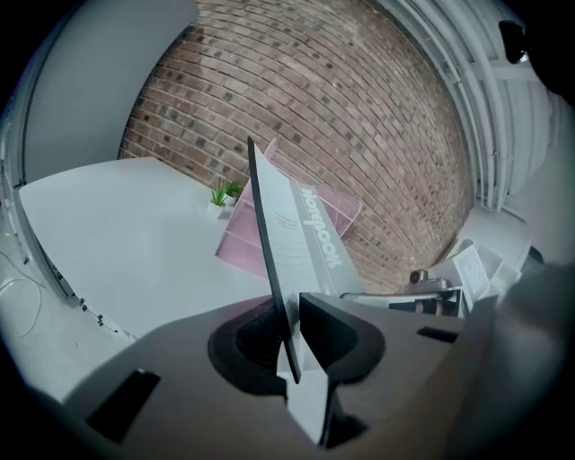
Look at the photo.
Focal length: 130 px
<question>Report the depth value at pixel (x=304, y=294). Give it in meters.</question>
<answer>I'd say 0.101 meters.</answer>
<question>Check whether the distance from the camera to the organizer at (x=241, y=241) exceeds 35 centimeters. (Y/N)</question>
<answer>N</answer>
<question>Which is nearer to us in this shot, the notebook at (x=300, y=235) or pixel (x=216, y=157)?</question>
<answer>That would be the notebook at (x=300, y=235).</answer>
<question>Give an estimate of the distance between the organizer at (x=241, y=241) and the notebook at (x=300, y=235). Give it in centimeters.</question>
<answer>Approximately 17.5 centimeters.</answer>
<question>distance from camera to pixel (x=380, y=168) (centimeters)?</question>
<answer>That's 65.2 centimeters.</answer>
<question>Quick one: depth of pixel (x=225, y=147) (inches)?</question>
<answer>Close to 20.0 inches.</answer>
